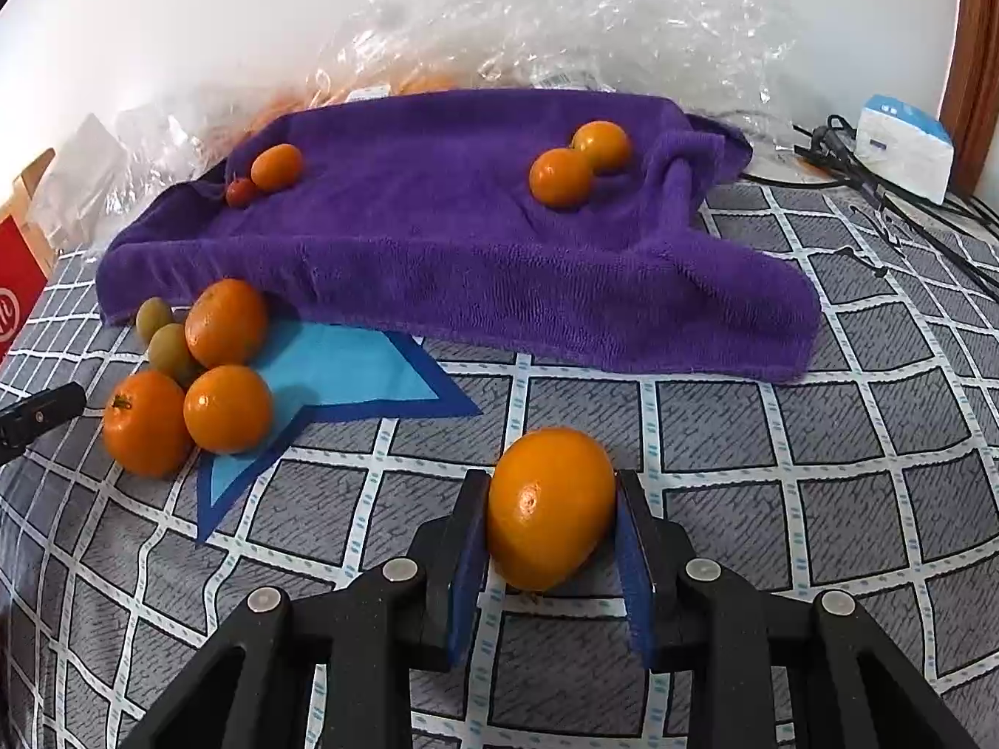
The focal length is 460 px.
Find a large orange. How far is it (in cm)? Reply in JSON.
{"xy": [552, 490], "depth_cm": 9.8}
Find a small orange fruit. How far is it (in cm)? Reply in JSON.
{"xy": [228, 400], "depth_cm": 12.5}
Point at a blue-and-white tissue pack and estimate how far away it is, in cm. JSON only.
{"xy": [901, 143], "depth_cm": 24.9}
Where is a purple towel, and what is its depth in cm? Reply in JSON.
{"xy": [413, 224], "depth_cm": 21.5}
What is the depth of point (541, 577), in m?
0.10
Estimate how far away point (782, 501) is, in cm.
11.8
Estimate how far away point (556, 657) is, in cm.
9.4
